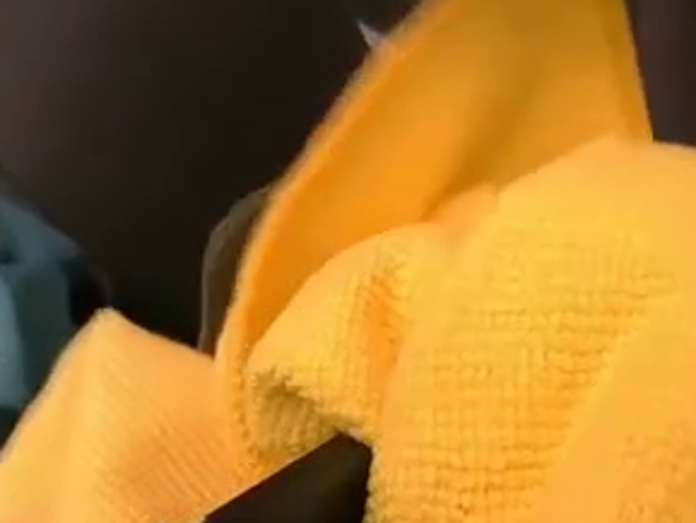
Which lies at a shorter distance from the camera: point (295, 514) or point (210, 237)?
Answer:
That's point (295, 514).
Estimate how far from the lens point (295, 415) is.
Answer:
About 4.3 inches from the camera.
Range to point (661, 514)?
Answer:
Its depth is about 2.5 inches.
Can you tell me which is farther away, point (620, 454) or point (333, 454)?
Answer:
The farther one is point (333, 454).
From the camera, how far is point (328, 87)?
Answer:
Estimated at 14.8 inches.
